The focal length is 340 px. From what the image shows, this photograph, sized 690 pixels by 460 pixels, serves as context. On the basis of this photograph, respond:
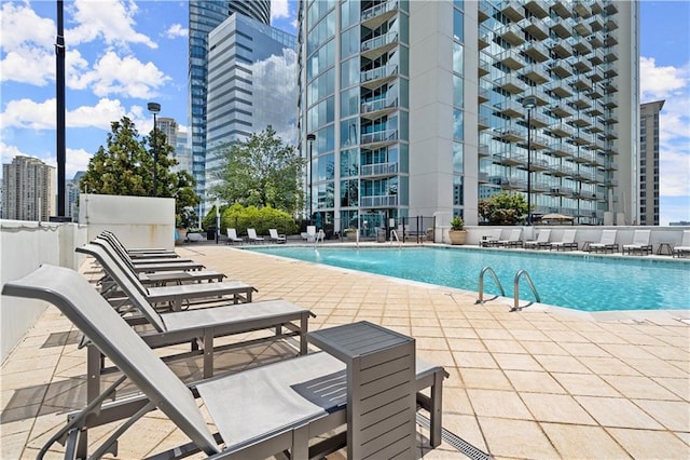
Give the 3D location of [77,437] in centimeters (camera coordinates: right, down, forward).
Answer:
(-99, 77, 127)

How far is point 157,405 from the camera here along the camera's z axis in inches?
41.6

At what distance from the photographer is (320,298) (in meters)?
5.06

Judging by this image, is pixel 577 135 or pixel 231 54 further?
pixel 231 54

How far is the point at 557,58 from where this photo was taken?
3491cm

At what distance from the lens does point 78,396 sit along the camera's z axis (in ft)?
7.34

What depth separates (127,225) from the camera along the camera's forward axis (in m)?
9.62

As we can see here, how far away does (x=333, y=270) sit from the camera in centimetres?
831

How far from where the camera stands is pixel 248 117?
75.4 metres

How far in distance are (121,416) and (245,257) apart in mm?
10350

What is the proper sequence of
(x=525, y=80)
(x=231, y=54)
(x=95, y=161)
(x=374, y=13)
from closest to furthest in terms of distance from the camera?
1. (x=95, y=161)
2. (x=374, y=13)
3. (x=525, y=80)
4. (x=231, y=54)

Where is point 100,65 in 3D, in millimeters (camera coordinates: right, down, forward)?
(-9091, -6121, 12734)

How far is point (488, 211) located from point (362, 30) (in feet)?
55.6

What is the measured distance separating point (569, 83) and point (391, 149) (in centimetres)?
2521

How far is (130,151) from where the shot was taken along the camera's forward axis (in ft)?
63.8

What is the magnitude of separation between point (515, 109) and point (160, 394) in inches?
1355

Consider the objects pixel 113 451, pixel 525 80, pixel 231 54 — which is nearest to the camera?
pixel 113 451

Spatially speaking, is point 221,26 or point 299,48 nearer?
point 299,48

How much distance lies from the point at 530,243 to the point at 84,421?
54.9 ft

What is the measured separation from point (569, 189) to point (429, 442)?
143ft

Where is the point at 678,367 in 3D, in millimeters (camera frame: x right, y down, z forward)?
(2665, 1098, 2732)

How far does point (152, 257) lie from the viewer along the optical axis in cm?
639

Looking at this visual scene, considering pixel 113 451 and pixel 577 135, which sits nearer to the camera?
pixel 113 451
